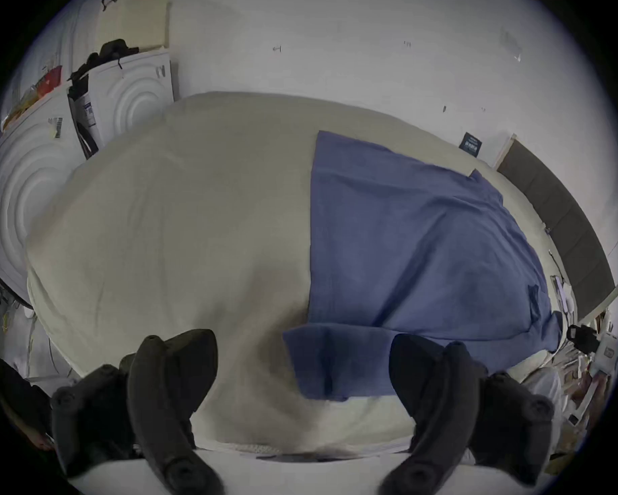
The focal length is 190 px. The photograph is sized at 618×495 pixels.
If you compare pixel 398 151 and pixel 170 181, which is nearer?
pixel 170 181

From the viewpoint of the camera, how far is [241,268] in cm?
18.0

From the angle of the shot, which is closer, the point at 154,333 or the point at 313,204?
the point at 154,333

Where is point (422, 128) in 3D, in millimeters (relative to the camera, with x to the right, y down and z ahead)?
(681, -708, 863)

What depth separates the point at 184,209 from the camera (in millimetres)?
212

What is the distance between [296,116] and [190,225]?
460 mm

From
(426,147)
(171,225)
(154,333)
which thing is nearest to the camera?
(154,333)

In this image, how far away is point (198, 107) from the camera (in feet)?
1.691

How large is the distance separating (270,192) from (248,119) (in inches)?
13.12

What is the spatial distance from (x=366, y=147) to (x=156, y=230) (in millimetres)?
410

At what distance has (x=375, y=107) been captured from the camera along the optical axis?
2.720 feet

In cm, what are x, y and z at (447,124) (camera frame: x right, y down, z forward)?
(84.7, -75.2, 80.1)

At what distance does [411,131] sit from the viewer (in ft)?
2.148

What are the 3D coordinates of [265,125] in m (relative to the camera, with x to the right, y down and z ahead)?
(-0.104, -0.298, 0.396)

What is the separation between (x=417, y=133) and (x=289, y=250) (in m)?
0.861

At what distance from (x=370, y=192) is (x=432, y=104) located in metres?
1.064

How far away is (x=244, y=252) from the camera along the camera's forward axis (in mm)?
190

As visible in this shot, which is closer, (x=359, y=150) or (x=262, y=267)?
(x=262, y=267)

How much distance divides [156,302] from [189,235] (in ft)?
0.274

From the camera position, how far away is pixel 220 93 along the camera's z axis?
74.4 centimetres

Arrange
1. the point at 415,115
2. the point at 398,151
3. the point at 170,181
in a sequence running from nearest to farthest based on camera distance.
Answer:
the point at 170,181, the point at 398,151, the point at 415,115

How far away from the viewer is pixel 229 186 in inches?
9.61

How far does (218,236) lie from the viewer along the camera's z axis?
19.7 cm
